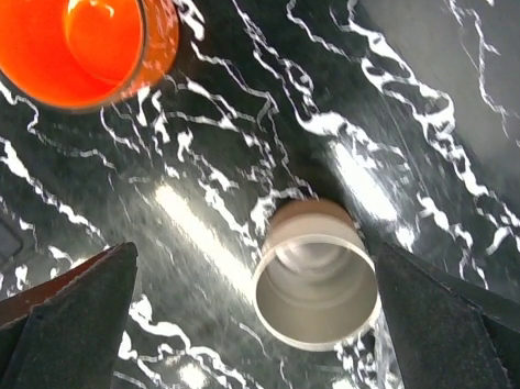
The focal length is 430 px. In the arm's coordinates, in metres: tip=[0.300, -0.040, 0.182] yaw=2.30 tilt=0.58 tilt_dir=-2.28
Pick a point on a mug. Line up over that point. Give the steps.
Mug: pixel (80, 28)
Going straight down, the gripper lands at: (278, 155)
Gap right in the image ≈ -0.135 m
Gap up in the image ≈ 0.091 m
Image right, in the arm's axes = (cos(yaw), sin(yaw)) = (cos(2.30), sin(2.30)) = (-0.666, 0.746)
Image up, in the arm's axes = (-sin(yaw), cos(yaw)) = (-0.746, -0.666)
Move = gap right × image right + gap up × image up = -0.135 × (-0.666, 0.746) + 0.091 × (-0.746, -0.666) = (0.022, -0.161) m
Goal = tip + move = (0.300, -0.040) + (0.022, -0.161) = (0.322, -0.201) m
Length of the move = √(0.022² + (-0.161)²) = 0.162 m
Lined up before moving (within 0.02 m)? 0.162 ≥ 0.02, so no
